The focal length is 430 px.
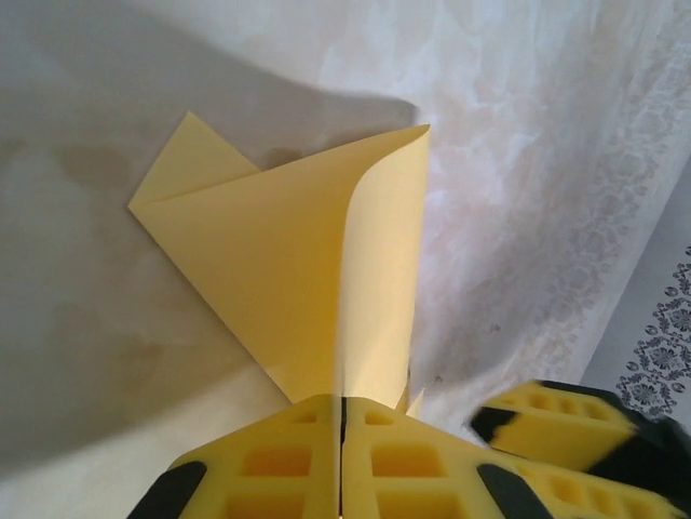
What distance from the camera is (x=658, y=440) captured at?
6.92 inches

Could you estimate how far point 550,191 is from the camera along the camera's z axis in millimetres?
209

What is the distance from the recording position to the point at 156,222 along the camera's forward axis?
74mm

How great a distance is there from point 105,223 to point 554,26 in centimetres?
15.9

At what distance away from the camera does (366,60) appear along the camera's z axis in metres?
0.094

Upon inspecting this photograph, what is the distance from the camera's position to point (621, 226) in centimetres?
37.1

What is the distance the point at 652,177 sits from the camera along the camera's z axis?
391 mm

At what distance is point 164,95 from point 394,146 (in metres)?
0.056

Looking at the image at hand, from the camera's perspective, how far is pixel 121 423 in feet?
0.278

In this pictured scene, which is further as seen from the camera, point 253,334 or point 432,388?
point 432,388

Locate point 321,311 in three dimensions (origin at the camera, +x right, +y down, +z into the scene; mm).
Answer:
(-5, 13, 113)

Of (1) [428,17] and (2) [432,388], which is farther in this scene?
(2) [432,388]

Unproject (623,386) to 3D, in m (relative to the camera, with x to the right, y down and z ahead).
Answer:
(0.410, 0.177, 0.604)

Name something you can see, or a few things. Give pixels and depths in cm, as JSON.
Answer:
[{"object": "sheet", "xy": [271, 249], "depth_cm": 9.4}]

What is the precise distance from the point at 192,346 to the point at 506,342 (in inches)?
8.41

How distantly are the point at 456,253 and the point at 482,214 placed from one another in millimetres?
19

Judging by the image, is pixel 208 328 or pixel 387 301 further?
pixel 387 301

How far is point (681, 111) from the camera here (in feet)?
1.204
